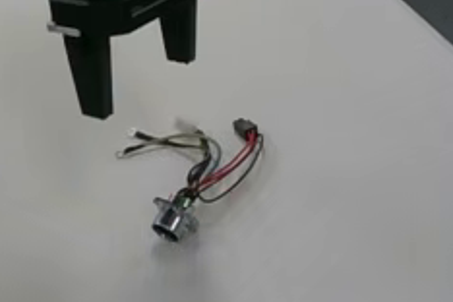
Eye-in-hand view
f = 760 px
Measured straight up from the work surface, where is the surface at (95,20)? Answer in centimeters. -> It's 20.1 cm up.
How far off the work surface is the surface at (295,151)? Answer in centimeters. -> It's 0.0 cm up.
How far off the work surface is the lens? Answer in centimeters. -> It's 38.1 cm up.
